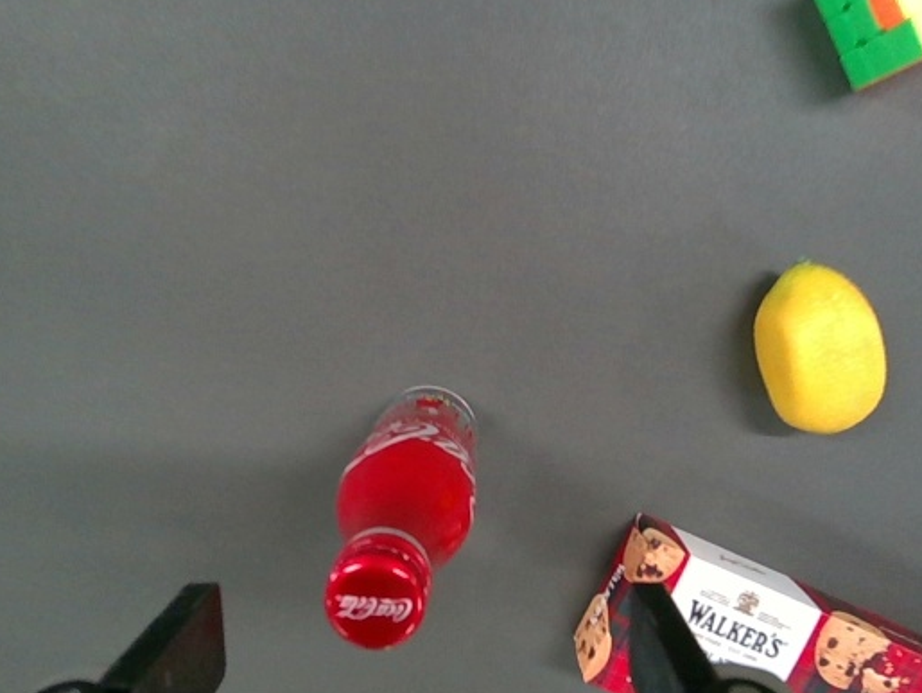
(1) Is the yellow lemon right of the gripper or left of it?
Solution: right
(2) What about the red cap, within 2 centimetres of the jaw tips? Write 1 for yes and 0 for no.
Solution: 0
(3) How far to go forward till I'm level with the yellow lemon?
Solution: about 16.6 centimetres
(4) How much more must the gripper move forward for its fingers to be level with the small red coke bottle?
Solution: about 8.2 centimetres
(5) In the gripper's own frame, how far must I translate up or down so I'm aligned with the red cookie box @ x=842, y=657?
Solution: down by 12.1 centimetres
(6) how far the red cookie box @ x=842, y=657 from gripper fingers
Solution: about 29.2 centimetres
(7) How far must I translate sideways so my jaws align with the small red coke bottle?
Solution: left by 0.9 centimetres
